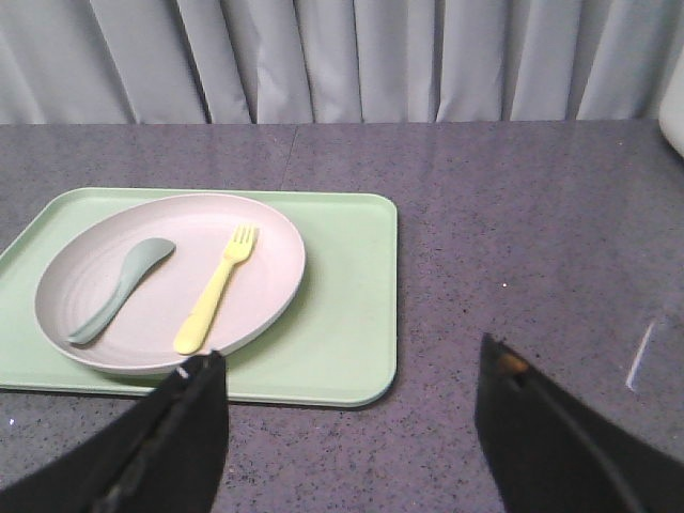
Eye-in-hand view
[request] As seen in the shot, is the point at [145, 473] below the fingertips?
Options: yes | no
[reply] yes
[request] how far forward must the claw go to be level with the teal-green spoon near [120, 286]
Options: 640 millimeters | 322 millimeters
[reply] 322 millimeters
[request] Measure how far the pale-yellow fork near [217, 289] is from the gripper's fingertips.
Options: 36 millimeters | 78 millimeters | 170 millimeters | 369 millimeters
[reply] 369 millimeters
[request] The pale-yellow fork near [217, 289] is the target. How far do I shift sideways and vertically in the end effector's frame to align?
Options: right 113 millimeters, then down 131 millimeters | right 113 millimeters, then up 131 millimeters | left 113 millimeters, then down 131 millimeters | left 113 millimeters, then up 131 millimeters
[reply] left 113 millimeters, then down 131 millimeters
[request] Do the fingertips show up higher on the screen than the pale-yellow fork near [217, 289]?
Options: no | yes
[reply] no
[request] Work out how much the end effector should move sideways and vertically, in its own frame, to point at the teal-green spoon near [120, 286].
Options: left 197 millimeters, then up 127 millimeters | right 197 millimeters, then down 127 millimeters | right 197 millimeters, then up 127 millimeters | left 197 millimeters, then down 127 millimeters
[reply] left 197 millimeters, then down 127 millimeters
